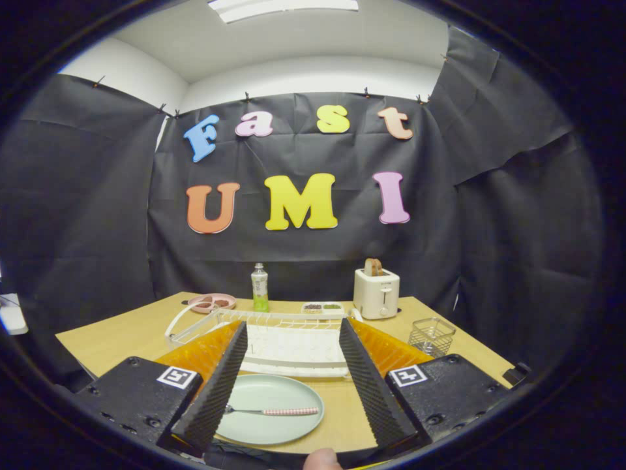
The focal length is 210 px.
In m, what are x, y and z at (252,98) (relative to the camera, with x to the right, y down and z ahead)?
(-0.380, -1.064, 1.074)

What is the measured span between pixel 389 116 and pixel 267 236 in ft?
3.802

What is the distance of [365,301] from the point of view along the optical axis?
65.3 centimetres

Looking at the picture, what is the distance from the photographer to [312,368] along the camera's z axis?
320 mm

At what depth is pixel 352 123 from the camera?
1.098 meters

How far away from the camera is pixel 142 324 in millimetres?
441

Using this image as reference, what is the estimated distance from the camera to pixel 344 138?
1.080 m

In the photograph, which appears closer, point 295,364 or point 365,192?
point 295,364

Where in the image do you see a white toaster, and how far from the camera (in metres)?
(376, 292), 0.629 metres

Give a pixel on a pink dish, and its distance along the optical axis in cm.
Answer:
[214,301], 75.9 cm

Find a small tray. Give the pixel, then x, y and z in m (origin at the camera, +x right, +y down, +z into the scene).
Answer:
(323, 307), at (0.044, 0.324, 0.784)

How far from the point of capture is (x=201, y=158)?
101.9 centimetres

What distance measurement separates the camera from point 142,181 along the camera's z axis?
0.858 m

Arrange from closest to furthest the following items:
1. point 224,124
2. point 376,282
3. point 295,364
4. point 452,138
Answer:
point 295,364 → point 376,282 → point 452,138 → point 224,124

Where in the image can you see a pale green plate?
(270, 396)

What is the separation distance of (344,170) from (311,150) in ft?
0.732

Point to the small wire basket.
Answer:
[431, 335]

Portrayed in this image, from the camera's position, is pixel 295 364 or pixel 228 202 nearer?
pixel 295 364

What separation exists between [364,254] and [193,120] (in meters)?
1.442

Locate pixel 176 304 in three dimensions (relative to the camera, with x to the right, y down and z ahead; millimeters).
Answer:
(-569, 335, 700)

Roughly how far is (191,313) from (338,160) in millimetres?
1086

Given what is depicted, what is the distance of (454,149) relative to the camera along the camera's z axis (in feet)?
3.005

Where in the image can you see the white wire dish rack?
[289, 339]
